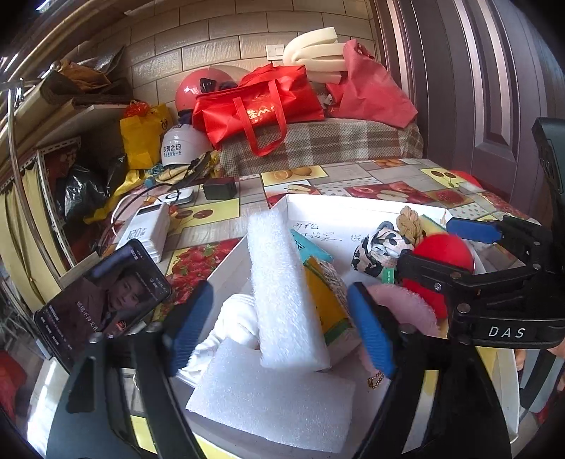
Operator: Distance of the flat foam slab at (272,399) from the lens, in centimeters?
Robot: 8.9 cm.
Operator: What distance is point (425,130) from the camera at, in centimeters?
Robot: 63.9 cm.
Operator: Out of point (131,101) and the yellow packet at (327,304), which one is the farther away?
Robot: Point (131,101).
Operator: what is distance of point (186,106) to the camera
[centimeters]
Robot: 63.9 cm.
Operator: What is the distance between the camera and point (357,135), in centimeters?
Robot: 63.7 cm.
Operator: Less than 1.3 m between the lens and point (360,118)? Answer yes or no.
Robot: Yes.
